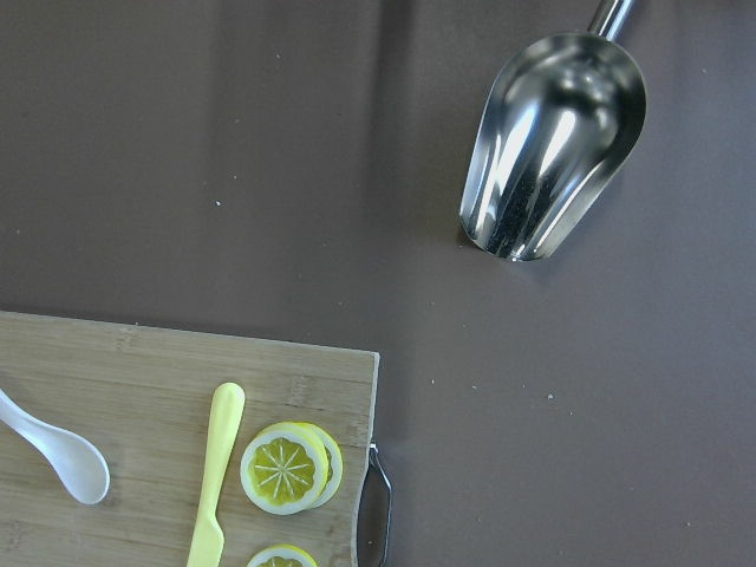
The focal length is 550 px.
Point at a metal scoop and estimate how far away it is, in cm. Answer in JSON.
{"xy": [560, 129], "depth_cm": 35.9}
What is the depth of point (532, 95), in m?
0.352
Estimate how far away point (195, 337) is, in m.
0.394
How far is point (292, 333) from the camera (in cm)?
40.1
